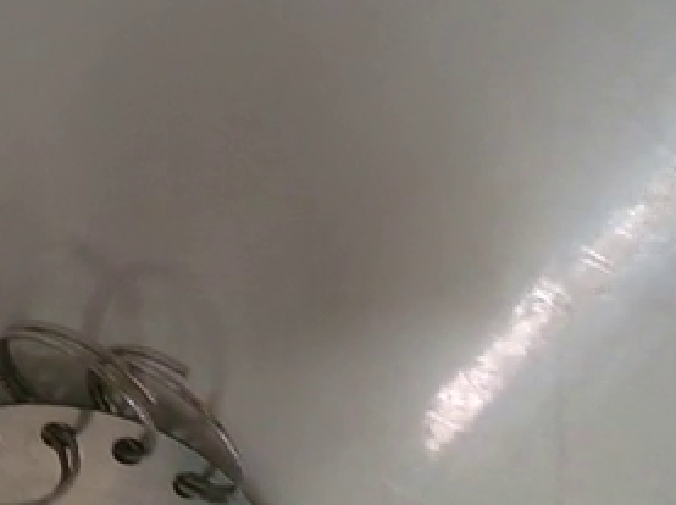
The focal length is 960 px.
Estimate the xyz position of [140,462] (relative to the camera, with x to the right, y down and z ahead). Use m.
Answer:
(-0.026, 0.028, 0.124)

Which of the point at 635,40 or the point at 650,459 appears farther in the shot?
the point at 650,459

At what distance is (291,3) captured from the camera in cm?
10.0

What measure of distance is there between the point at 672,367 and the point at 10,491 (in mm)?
85

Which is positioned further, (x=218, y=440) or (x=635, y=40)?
(x=218, y=440)

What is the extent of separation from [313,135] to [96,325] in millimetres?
36

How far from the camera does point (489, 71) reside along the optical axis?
4.07 inches

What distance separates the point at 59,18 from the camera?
0.10 m

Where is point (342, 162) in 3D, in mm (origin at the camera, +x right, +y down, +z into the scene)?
(0, -10, 107)

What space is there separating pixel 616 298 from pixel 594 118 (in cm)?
2.2

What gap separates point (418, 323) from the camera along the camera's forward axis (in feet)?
0.38

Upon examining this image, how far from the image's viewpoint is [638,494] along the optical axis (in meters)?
0.13

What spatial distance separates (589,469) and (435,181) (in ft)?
0.14

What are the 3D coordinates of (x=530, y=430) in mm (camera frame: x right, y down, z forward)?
(23, 22, 123)

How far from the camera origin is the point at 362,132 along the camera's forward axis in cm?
10.6

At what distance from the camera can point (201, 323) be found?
0.12 meters

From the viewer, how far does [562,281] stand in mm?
114

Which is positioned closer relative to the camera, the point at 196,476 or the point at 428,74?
the point at 428,74

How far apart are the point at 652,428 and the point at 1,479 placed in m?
0.08

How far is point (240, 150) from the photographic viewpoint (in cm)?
10.7
